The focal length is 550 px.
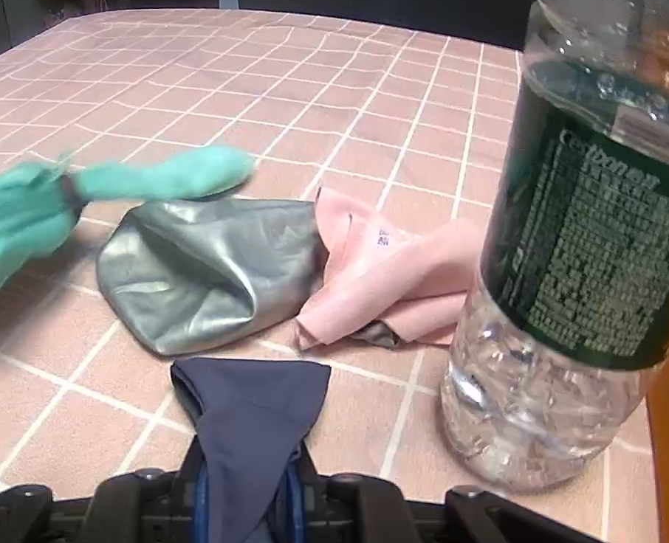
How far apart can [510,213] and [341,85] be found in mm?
335

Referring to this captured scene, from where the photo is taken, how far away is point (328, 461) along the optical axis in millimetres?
169

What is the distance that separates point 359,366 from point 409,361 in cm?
1.9

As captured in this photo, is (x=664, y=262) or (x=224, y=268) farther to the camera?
(x=224, y=268)

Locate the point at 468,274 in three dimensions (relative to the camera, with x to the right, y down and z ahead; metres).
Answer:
(0.049, 0.001, 0.199)

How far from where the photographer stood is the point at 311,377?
0.18 meters

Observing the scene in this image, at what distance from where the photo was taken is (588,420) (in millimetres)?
137

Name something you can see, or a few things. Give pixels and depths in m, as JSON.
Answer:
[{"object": "folded pale pink cloth", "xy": [399, 274], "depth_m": 0.195}, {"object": "dark green label", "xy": [620, 208], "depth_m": 0.100}, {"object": "pink checked tablecloth", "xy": [184, 80], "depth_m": 0.432}]

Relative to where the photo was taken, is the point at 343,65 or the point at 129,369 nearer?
the point at 129,369

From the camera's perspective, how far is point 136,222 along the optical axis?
22.6cm

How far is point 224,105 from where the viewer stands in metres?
0.39

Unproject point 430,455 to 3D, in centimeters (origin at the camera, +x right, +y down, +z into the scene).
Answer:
(3.3, 6.0, 17.4)

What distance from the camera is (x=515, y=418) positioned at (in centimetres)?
14.7

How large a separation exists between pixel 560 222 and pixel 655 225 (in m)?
0.02

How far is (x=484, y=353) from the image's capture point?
14.9 centimetres

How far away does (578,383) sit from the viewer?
0.423 ft

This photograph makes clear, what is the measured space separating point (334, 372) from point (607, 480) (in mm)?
108

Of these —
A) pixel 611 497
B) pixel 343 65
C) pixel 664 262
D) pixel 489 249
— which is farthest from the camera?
pixel 343 65
